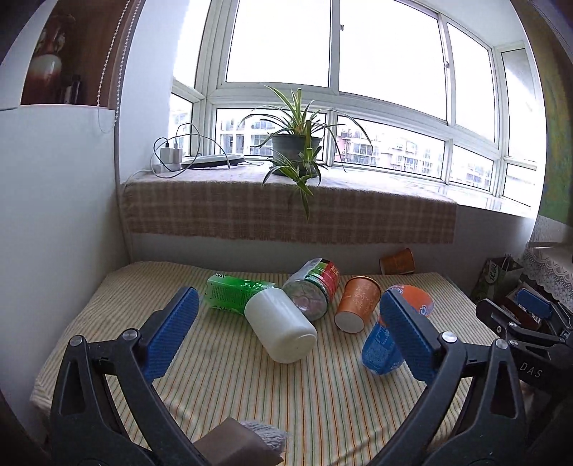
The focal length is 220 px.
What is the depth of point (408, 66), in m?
1.008
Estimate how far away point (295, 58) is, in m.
0.986
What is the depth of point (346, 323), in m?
0.318
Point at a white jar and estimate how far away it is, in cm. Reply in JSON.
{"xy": [279, 323], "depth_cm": 26.0}
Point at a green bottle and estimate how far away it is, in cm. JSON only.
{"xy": [233, 292], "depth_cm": 33.4}
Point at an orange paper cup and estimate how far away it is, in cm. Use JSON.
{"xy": [356, 305], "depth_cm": 31.6}
